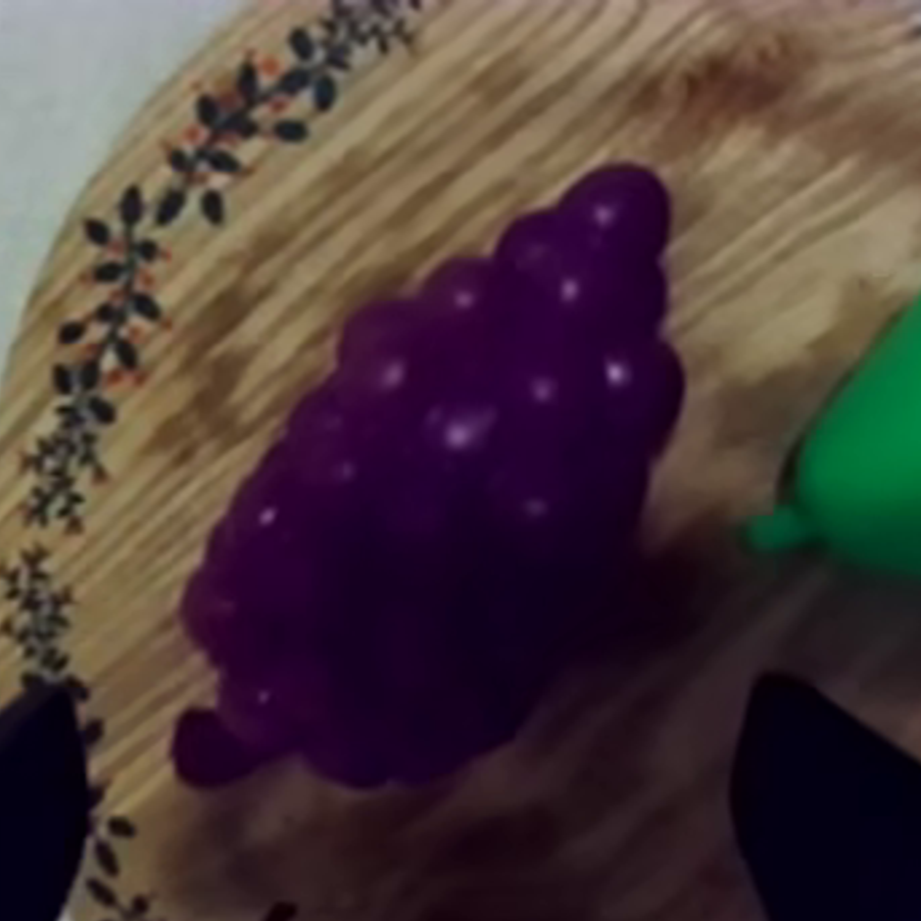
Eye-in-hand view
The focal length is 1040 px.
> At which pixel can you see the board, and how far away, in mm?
777,165, 185 millimetres
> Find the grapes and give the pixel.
439,484
